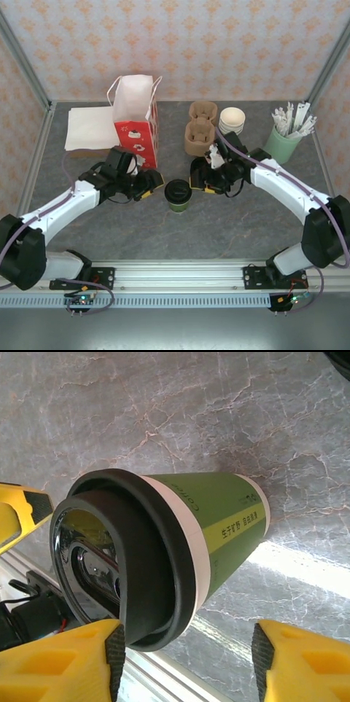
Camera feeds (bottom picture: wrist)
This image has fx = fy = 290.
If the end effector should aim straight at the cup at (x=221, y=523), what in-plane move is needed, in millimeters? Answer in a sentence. Along its own axes, the gripper should go toward the cup at (x=221, y=523) by 16 mm to the right and 13 mm up.
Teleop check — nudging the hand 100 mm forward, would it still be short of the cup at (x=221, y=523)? No
